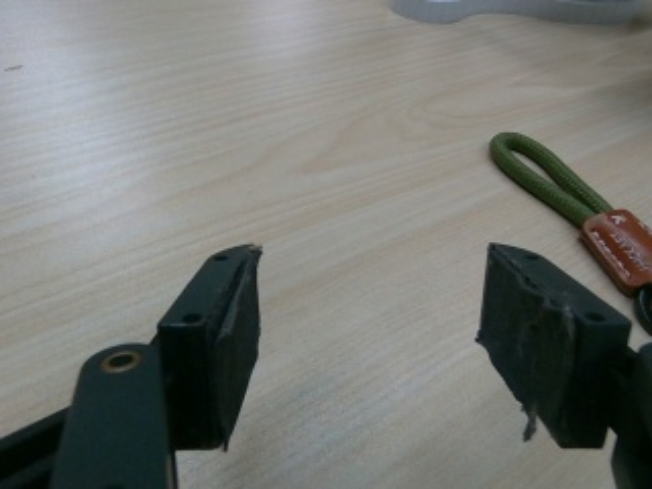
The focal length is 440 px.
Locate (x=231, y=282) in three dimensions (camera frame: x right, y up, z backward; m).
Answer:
(-0.018, -0.007, -0.084)

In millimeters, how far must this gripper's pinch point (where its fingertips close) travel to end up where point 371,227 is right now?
63

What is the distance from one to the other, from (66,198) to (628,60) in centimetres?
36.3

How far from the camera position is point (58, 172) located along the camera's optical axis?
0.602ft

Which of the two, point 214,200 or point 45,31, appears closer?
point 214,200

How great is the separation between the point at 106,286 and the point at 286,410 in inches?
2.88

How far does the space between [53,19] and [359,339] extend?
0.957ft

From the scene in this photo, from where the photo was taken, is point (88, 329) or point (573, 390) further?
point (88, 329)

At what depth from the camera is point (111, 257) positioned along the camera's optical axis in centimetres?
15.5

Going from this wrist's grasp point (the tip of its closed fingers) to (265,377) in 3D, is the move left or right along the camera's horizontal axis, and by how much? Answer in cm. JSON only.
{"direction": "left", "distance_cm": 3.0}

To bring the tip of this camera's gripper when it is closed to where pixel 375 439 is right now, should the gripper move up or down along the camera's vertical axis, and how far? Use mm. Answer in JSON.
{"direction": "down", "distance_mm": 45}

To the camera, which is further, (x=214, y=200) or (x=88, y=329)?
(x=214, y=200)

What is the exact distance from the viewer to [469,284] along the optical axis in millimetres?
158

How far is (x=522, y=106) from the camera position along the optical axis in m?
0.251

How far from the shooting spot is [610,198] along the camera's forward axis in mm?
198

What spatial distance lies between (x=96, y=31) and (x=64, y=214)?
17.0cm

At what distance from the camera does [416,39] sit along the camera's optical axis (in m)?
0.305

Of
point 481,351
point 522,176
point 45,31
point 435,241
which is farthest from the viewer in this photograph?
point 45,31

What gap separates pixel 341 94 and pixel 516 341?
0.191 metres

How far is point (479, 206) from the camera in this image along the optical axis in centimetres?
18.8

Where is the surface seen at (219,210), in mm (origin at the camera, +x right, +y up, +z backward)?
(-42, 13, -174)

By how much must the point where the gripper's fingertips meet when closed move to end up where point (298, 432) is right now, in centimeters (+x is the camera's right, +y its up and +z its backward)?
(-2.0, -4.3, -0.5)

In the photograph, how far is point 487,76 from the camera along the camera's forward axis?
0.274 meters

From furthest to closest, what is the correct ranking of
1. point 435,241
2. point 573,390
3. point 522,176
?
point 522,176 > point 435,241 > point 573,390

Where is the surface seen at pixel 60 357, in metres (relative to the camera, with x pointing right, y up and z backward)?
(-0.076, -0.033, -0.128)

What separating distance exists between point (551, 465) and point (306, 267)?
94 mm

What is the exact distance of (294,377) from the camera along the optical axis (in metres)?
0.129
